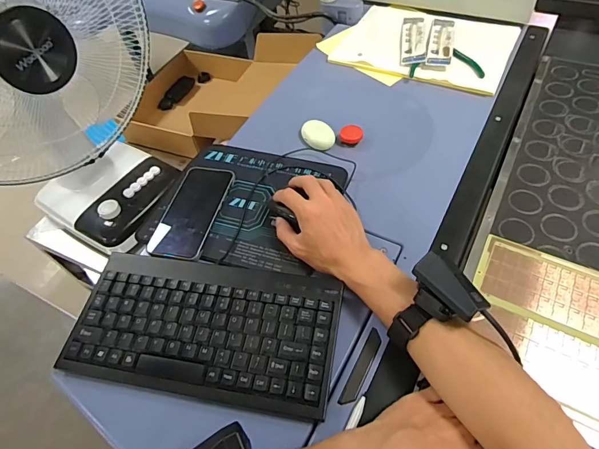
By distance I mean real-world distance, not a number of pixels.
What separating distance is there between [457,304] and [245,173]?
367 millimetres

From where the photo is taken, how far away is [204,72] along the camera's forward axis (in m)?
1.316

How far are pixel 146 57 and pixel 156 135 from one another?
0.406 meters

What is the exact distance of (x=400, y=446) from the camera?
30.8 cm

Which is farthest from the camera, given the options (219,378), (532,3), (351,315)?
(532,3)

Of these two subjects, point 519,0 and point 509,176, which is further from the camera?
point 519,0

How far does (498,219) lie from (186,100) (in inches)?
41.93

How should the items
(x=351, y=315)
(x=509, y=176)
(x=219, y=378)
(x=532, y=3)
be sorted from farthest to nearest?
(x=532, y=3)
(x=509, y=176)
(x=351, y=315)
(x=219, y=378)

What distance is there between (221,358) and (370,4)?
851 millimetres

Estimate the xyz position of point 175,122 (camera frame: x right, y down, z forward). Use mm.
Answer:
(-397, -326, 1244)

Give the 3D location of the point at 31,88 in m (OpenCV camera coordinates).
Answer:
(-0.437, -0.222, 0.635)

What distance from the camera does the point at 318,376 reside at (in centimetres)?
38.3

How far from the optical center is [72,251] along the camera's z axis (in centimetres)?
97.9

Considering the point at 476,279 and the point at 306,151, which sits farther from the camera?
the point at 306,151

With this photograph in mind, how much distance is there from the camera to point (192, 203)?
0.564m

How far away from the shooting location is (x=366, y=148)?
2.135ft

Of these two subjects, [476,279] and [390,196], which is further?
[390,196]

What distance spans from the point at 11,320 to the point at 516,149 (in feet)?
3.209

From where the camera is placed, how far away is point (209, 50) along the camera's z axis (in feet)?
4.852

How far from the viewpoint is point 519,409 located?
11.62 inches

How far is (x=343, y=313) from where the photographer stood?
17.39 inches

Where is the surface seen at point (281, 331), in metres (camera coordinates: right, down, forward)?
(-0.019, 0.113, 0.414)

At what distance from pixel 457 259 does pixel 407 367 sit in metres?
0.153
